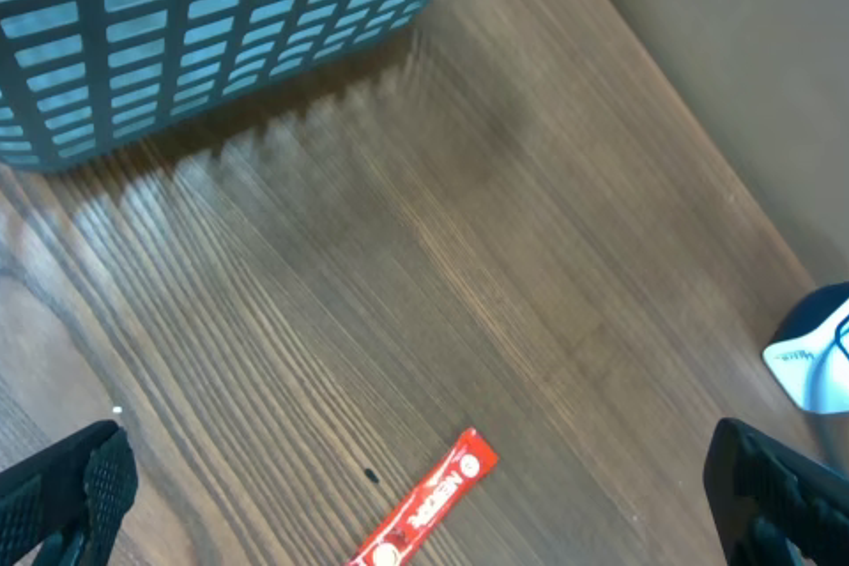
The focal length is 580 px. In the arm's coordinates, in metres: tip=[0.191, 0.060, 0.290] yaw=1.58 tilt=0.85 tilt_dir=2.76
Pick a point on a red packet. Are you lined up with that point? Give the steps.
Red packet: at (467, 462)
Where the gripper would land if lowered vertically: (226, 434)
Error right in the picture ~ 0.171 m
Error up in the picture ~ -0.018 m
Picture right, in the arm's axes = (cos(yaw), sin(yaw)) = (cos(1.58), sin(1.58)) = (-0.009, 1.000)
Picture up, in the arm's axes = (-sin(yaw), cos(yaw)) = (-1.000, -0.009)
Move = error right * picture right + error up * picture up = 0.171 * (-0.009, 1.000) + (-0.018) * (-1.000, -0.009) = (0.016, 0.171) m
Goal = tip + move = (0.191, 0.060) + (0.016, 0.171) = (0.207, 0.231) m
Length of the move = sqrt(0.016**2 + 0.171**2) = 0.172 m
Lined up (within 0.02 m)? 0.172 >= 0.02, so no
